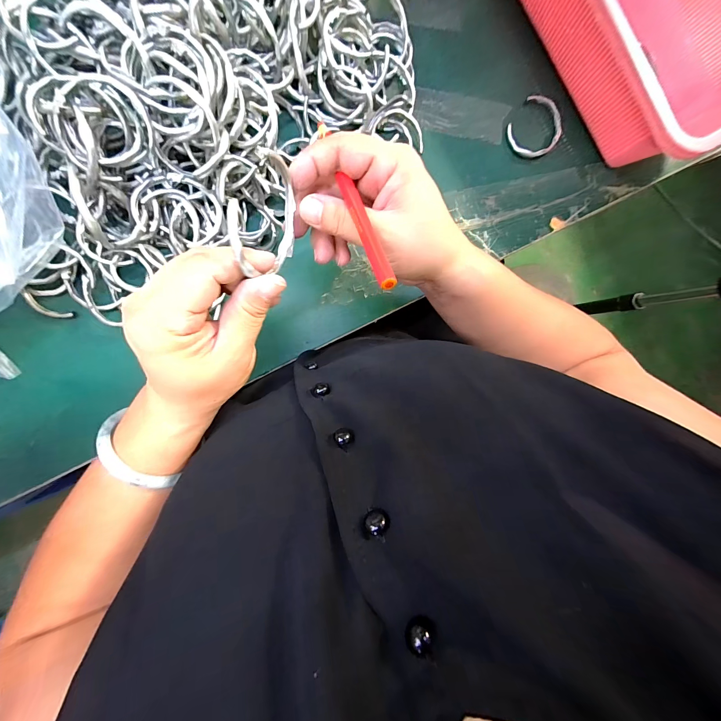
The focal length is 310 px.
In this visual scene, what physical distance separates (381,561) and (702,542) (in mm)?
129

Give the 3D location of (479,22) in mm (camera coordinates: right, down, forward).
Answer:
(127, -361, 332)

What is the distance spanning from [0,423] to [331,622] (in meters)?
0.356

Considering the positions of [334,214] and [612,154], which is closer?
[334,214]

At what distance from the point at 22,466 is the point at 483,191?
1.724ft

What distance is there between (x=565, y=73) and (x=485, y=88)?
0.276 ft

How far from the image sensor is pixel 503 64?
13.42 inches

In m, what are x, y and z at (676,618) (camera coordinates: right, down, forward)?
(0.113, 0.092, 0.111)

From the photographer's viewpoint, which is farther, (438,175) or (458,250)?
(438,175)

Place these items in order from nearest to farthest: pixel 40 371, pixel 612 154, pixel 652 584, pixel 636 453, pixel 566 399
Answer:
pixel 652 584
pixel 636 453
pixel 566 399
pixel 40 371
pixel 612 154

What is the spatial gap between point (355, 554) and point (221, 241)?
0.882ft

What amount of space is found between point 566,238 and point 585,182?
3.313 ft

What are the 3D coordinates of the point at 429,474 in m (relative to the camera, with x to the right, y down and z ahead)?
(0.033, 0.054, 0.148)

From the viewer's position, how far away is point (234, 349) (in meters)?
0.170

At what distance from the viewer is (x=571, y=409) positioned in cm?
17.7

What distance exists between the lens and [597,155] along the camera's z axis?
13.93 inches

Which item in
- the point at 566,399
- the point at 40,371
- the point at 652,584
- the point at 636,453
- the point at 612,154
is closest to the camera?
the point at 652,584

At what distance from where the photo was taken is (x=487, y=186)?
1.121 ft

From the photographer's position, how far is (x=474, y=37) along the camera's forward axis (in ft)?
1.089

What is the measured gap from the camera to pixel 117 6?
0.236 metres

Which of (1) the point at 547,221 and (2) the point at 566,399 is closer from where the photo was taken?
(2) the point at 566,399

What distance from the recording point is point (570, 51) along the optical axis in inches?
12.37

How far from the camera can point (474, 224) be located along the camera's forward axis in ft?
1.119
